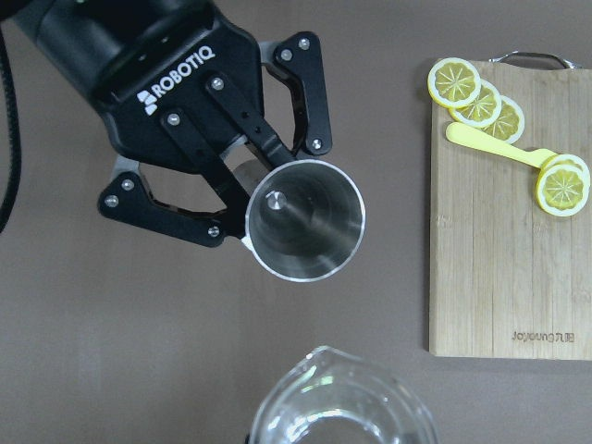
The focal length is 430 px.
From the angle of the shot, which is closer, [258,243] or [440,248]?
[258,243]

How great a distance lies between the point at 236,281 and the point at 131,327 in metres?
0.118

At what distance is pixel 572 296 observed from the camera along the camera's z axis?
46.5 centimetres

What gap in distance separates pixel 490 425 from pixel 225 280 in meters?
0.328

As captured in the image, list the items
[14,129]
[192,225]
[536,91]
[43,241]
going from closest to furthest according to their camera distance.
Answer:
1. [192,225]
2. [14,129]
3. [43,241]
4. [536,91]

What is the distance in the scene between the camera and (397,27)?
1.627 feet

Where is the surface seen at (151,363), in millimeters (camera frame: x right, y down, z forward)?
(-152, 148, 445)

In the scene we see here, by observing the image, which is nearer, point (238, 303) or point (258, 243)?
point (258, 243)

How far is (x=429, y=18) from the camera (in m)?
0.499

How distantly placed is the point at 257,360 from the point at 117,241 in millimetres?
195

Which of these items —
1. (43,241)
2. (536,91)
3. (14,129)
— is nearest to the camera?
(14,129)

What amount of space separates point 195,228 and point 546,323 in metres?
0.420

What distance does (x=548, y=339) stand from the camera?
0.459 meters

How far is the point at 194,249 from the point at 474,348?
0.316m

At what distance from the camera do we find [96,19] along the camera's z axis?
0.563 ft

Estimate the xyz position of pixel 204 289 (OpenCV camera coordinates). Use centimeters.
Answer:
(-9.8, 7.4, 45.6)

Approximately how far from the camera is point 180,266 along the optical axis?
0.456 metres

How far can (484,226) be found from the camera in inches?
18.31

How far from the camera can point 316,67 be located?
209 millimetres

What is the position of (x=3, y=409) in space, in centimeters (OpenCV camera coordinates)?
(-29.9, 19.2, 43.1)

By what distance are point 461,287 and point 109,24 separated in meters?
0.409

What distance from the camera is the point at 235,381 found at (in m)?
0.450
